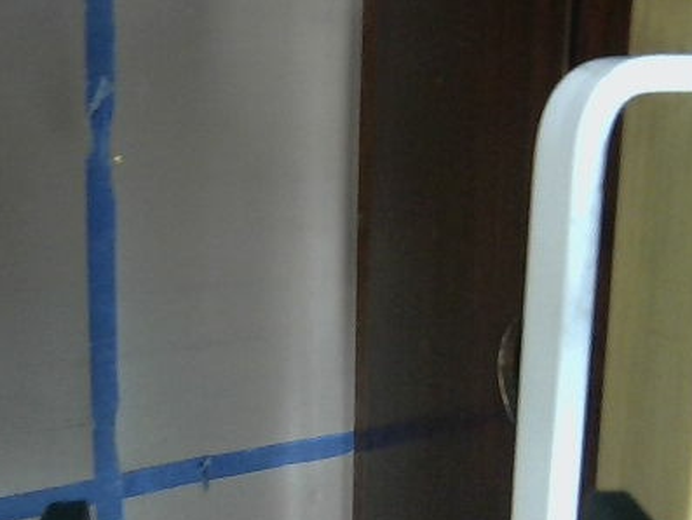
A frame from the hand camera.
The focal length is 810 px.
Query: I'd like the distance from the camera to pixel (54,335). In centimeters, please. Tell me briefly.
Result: Along the camera's viewing axis, pixel (54,335) is 27.5 centimeters out.
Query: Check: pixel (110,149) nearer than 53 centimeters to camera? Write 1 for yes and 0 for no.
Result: 1
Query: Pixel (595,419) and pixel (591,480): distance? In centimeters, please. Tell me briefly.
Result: The distance separating pixel (595,419) and pixel (591,480) is roughly 1.5 centimeters.
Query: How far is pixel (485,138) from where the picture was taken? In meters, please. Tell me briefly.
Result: Pixel (485,138) sits 0.248 meters from the camera.
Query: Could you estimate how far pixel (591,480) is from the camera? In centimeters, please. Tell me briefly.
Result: Seen from the camera, pixel (591,480) lies at a depth of 20.2 centimeters.
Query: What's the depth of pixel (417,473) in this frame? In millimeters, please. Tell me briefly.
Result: Pixel (417,473) lies at roughly 299 millimeters from the camera.
